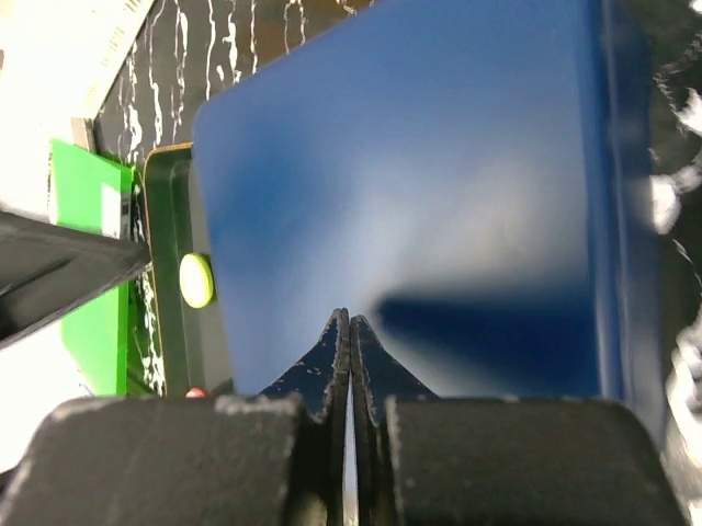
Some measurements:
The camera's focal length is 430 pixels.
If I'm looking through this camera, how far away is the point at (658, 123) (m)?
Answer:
0.143 m.
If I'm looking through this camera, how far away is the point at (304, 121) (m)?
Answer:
0.160 m.
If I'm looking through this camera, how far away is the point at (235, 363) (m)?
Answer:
0.217 m.
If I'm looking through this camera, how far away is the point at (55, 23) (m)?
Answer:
0.352 m.
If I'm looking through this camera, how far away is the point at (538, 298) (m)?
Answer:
0.115 m.
